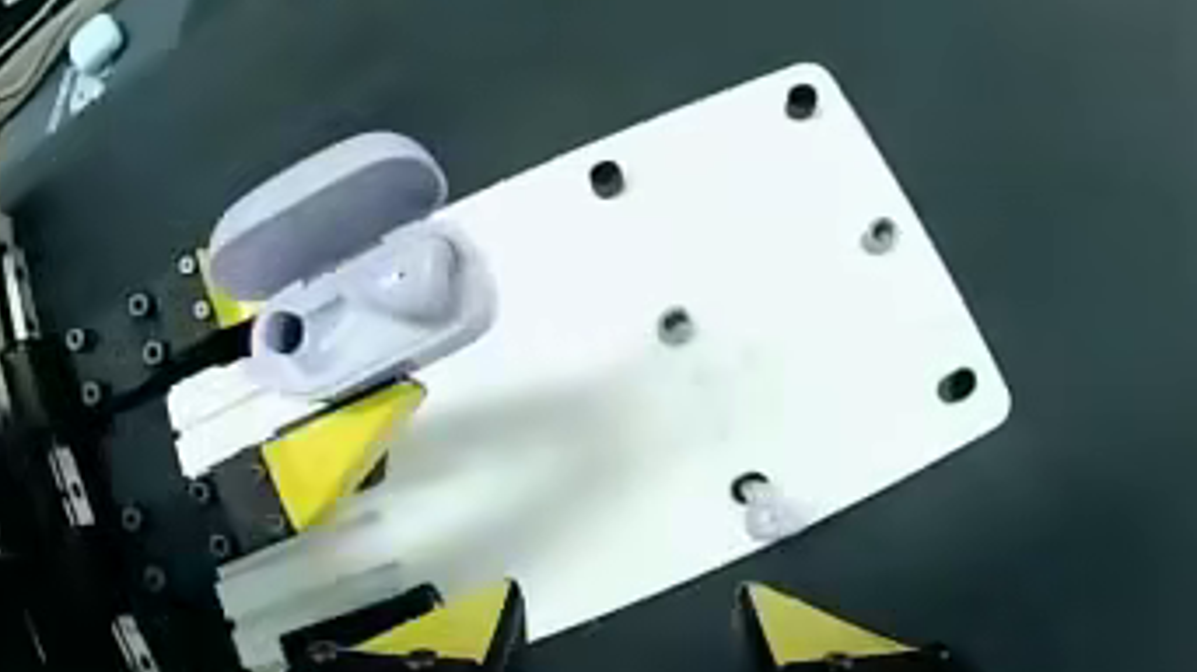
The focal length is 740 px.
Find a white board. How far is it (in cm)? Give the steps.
Location: (572, 456)
Endpoints: (482, 195), (655, 593)
Size in pixels = sqrt((655 - 482)^2 + (593 - 195)^2) = 434 px
Real size: about 15.6 cm
Depth = focal length * real size / size in pixels = 740 * 15.6 / 434 = 26.6 cm
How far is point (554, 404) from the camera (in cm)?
24.9
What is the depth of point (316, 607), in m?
0.234
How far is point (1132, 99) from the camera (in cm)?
27.5
